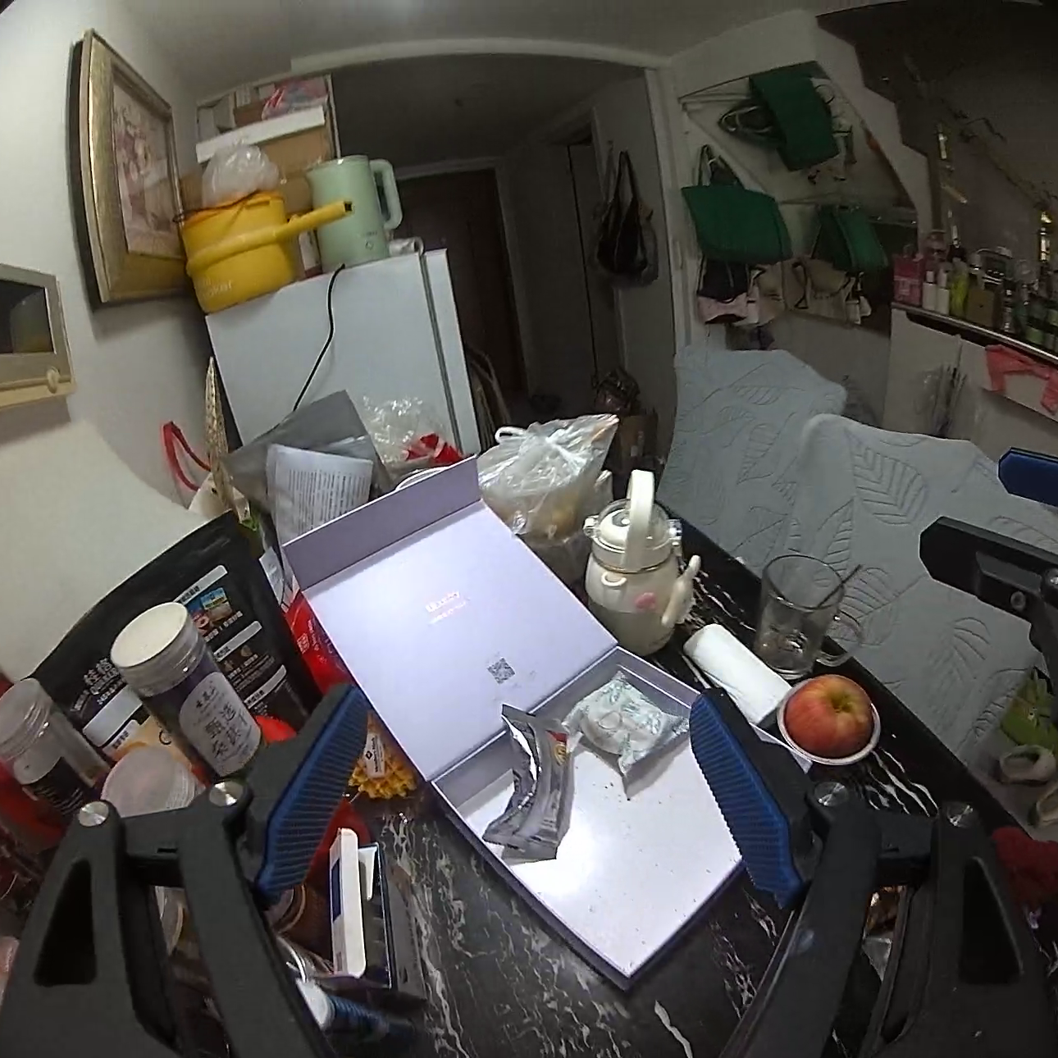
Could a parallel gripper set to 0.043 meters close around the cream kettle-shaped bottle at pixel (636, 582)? No
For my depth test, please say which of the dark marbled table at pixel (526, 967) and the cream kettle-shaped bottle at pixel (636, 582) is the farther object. Of the dark marbled table at pixel (526, 967) and the cream kettle-shaped bottle at pixel (636, 582), the one sitting further away is the cream kettle-shaped bottle.
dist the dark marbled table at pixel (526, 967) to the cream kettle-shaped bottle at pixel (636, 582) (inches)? In the real scene, the dark marbled table at pixel (526, 967) and the cream kettle-shaped bottle at pixel (636, 582) are separated by 13.8 inches, point to point.
